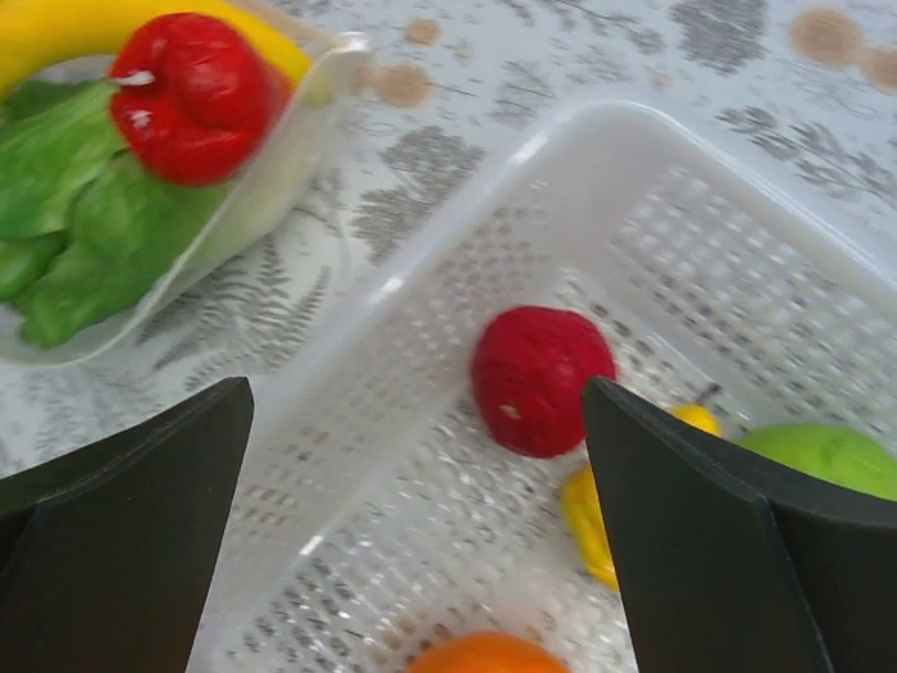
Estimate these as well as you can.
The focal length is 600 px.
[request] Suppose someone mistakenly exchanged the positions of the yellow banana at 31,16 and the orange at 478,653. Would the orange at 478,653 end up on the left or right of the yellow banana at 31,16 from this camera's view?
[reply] Left
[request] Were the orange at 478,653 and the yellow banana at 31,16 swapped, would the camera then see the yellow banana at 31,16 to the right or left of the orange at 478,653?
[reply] Right
